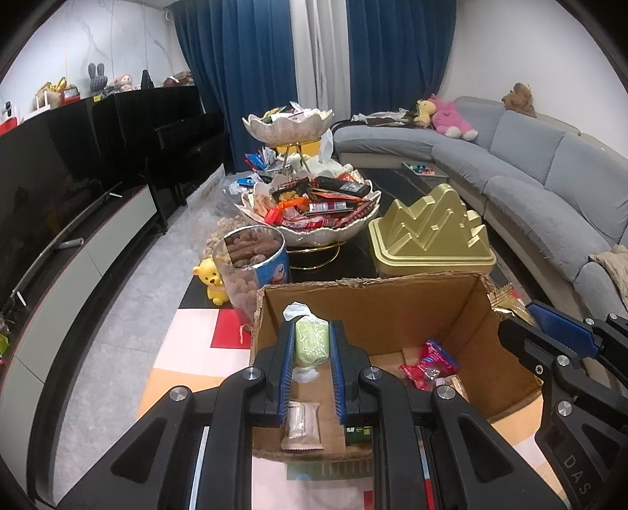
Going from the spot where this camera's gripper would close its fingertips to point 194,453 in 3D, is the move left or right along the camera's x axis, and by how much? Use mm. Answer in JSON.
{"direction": "left", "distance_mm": 37}

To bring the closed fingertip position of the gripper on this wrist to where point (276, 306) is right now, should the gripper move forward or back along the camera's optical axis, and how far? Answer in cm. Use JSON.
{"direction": "forward", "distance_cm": 10.2}

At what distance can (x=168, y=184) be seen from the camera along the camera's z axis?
1.593 meters

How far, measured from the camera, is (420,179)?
2.720 ft

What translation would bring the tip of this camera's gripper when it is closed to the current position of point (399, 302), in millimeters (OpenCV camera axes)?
(90, 2, 104)

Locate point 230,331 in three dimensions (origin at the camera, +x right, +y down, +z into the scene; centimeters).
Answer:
(-13.2, 10.5, 36.7)

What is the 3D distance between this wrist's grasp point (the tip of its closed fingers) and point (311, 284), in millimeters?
90

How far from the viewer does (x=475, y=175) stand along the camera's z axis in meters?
1.052

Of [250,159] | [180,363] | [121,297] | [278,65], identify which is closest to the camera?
[180,363]

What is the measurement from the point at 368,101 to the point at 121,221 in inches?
95.04

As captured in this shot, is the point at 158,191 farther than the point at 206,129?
No

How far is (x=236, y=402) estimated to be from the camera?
0.208 ft

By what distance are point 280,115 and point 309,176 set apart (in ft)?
0.598

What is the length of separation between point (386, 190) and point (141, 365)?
3.695ft

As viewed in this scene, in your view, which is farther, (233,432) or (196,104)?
(196,104)

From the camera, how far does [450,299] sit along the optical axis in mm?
236

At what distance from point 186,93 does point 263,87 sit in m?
0.793

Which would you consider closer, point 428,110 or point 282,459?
point 282,459

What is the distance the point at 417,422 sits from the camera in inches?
2.48

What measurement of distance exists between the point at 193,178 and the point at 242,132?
84.3cm

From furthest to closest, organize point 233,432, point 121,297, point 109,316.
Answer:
1. point 121,297
2. point 109,316
3. point 233,432

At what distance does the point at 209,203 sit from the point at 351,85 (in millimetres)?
2342

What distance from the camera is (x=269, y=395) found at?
0.237 ft

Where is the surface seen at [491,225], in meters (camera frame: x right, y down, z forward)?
(0.969, -0.223, 1.019)

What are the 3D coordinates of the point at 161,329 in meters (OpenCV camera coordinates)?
(-0.640, 0.268, 0.868)

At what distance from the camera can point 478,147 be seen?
1468 mm

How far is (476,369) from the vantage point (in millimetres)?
215
